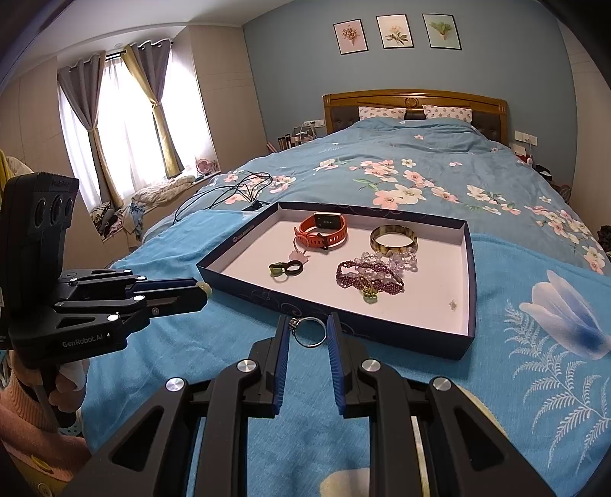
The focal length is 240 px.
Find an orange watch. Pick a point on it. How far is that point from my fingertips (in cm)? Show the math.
Where the fingertips would meet: pixel (308, 329), depth ≈ 12.9 cm
Orange watch: pixel (321, 220), depth ≈ 33.6 cm
Ahead = object depth - fingertip depth = 33.6 - 12.9 = 20.7 cm
Right of the fingertips ≈ 2.0 cm
Down from the fingertips ≈ -10.1 cm
Distance = sqrt(ahead^2 + right^2 + down^2) = sqrt(20.7^2 + 2.0^2 + (-10.1)^2) = 23.1 cm
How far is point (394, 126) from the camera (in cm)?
152.7
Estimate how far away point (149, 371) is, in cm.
18.1
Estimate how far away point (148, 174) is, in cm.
195.8
